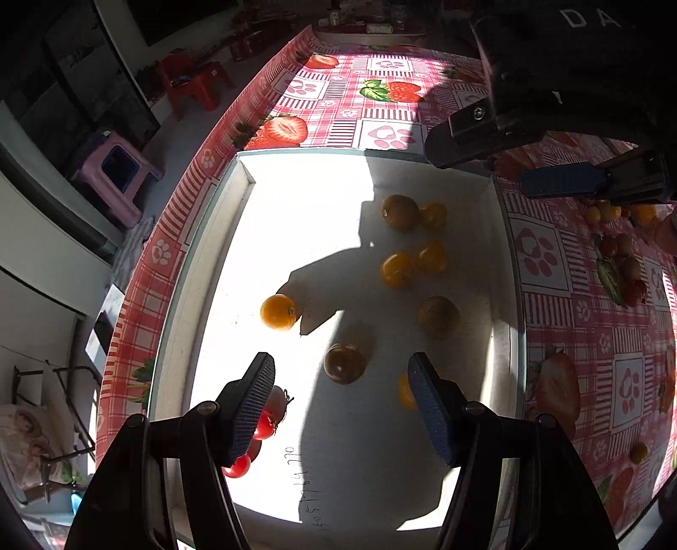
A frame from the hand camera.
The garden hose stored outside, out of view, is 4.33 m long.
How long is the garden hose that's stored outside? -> 4.33 m
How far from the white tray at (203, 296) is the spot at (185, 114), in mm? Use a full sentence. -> The actual distance between the spot at (185, 114) and the white tray at (203, 296) is close to 2081 mm.
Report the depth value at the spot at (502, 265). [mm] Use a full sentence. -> The estimated depth of the spot at (502, 265) from the camera is 148 mm.
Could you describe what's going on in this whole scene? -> Two black gripper fingers reach over a shallow white tray holding small round fruits that look like tomatoes, in orange, red and dark brown. The tray rests on a table with a brightly patterned cloth, and strong sunlight casts a dark shadow across it. Plastic stools and other household things are visible in the room beyond.
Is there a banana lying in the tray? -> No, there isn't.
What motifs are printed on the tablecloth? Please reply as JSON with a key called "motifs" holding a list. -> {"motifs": ["strawberries", "paw prints", "checks", "stripes"]}
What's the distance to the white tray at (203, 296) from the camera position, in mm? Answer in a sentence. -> The camera's distance to the white tray at (203, 296) comes out to 171 mm.
